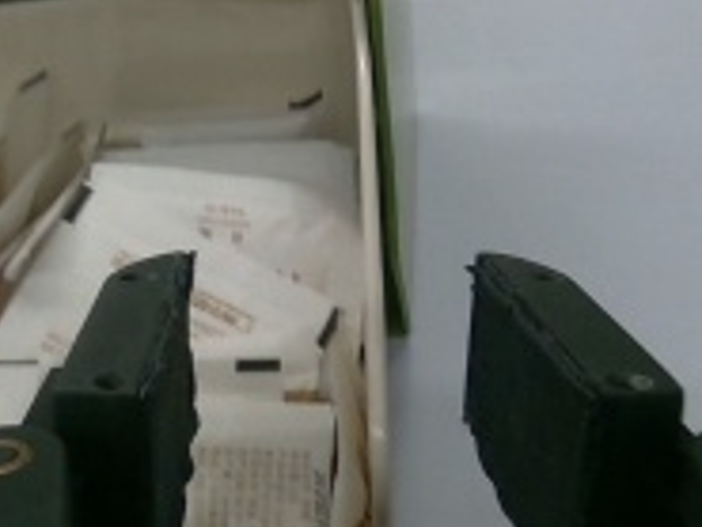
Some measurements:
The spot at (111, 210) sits 19cm from the camera.
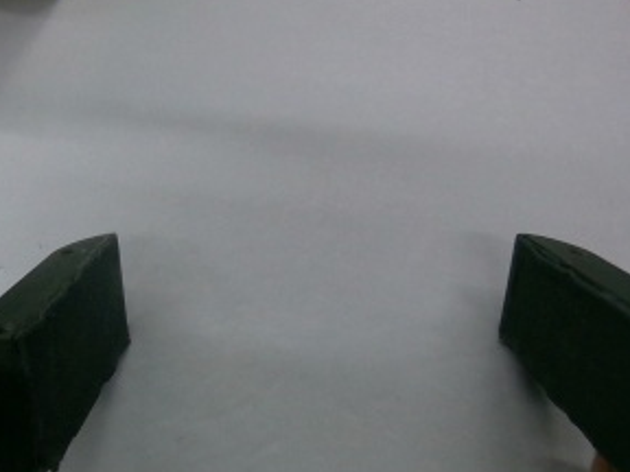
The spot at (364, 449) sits 9cm from the camera.
